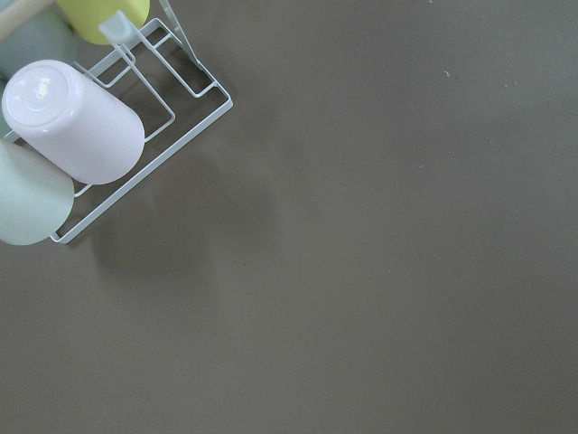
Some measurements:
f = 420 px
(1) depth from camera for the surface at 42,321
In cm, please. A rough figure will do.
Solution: 41cm
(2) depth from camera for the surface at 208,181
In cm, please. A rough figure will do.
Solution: 43cm
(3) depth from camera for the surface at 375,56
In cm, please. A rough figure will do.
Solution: 45cm
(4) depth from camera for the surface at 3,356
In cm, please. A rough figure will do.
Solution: 41cm
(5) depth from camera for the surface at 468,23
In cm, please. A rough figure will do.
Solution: 45cm
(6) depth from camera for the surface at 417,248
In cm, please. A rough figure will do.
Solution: 40cm
